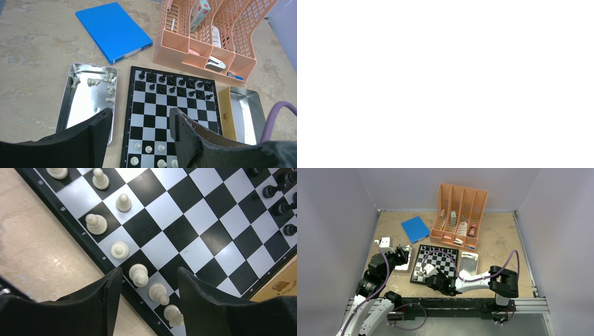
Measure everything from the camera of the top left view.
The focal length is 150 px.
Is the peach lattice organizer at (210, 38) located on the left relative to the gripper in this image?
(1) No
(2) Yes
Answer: 1
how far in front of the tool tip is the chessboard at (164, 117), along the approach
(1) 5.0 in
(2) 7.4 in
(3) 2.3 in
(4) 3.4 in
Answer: 1
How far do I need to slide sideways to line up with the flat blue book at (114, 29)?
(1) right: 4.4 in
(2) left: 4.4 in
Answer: 2
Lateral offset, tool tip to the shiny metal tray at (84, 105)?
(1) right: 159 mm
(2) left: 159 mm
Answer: 2
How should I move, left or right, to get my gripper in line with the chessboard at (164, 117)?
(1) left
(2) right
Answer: 2
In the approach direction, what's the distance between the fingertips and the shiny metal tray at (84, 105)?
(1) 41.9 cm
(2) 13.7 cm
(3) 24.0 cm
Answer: 2
